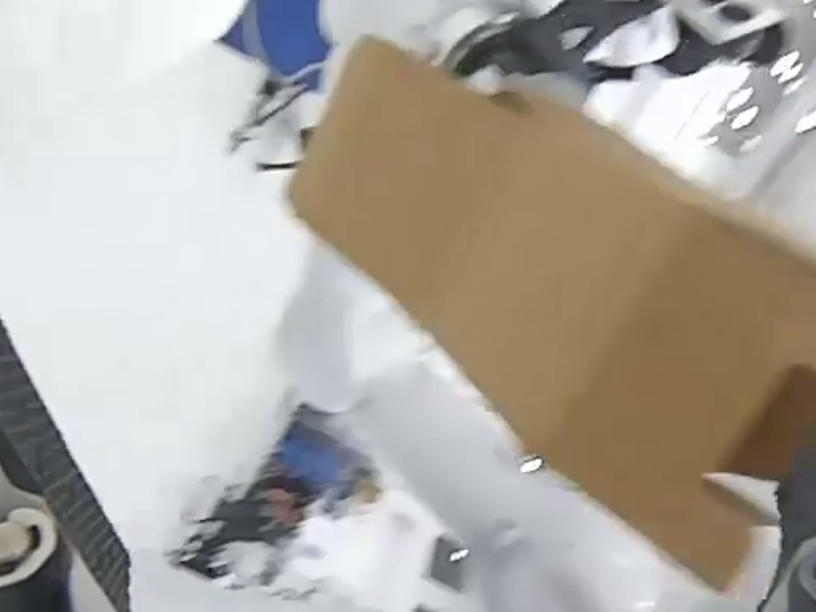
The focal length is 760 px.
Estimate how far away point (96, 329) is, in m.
2.652
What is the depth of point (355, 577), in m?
6.823
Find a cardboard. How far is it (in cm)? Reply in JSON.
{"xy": [654, 339], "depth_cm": 19.8}
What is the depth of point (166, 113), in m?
2.327
